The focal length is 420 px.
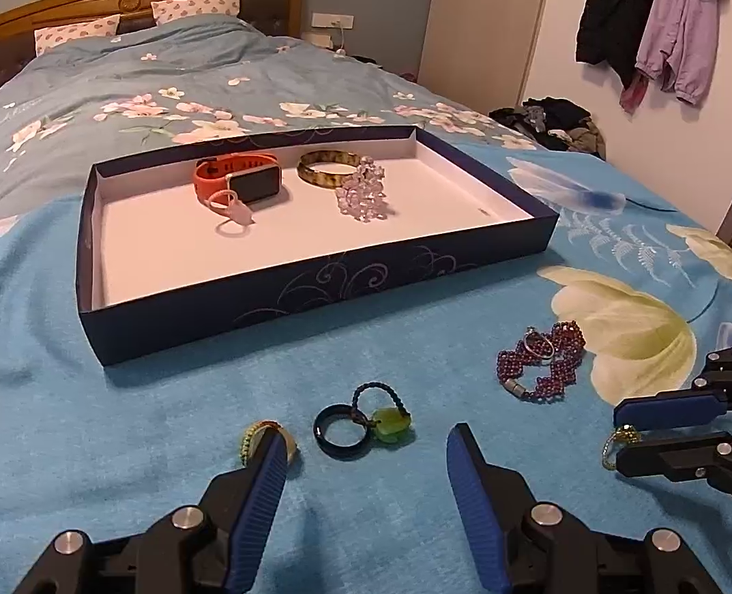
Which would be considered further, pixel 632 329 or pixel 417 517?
pixel 632 329

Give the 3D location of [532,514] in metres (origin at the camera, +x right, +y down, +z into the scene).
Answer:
(0.034, 0.043, 0.072)

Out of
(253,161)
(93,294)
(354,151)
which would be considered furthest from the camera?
(354,151)

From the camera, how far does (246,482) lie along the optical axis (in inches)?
3.42

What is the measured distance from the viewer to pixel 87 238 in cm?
19.6

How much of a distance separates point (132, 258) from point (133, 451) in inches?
5.24

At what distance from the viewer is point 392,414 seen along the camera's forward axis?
158 millimetres

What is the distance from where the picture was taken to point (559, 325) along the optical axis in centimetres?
22.5

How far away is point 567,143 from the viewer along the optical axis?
4.859ft

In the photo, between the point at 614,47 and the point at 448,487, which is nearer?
the point at 448,487

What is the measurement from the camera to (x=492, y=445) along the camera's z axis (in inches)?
6.31

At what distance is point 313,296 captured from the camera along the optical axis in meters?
0.204

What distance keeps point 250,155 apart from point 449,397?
0.243m

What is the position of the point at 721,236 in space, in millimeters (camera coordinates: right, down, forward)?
(1327, -261, 1143)

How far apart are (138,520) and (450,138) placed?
0.799 metres

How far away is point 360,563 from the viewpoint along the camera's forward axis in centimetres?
11.6

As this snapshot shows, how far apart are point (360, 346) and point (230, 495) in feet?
0.388

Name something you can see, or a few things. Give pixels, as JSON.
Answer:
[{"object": "yellow ring", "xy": [248, 444]}]
